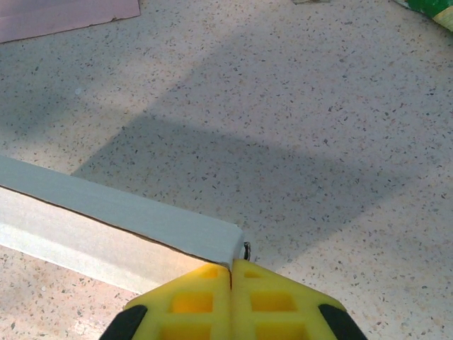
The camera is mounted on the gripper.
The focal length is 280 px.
<question>My fingers vs the pink sheet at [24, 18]: how far apart, left to right in m?</question>
<answer>0.238 metres left</answer>
<question>Report the pink sheet's offset above or below the gripper's aim line in the gripper's frame. Answer in m.</question>
<answer>0.092 metres up</answer>
<question>Given the gripper's current pointing direction, how far ahead of the fingertips is the pink sheet in m?</question>
<answer>0.295 metres</answer>
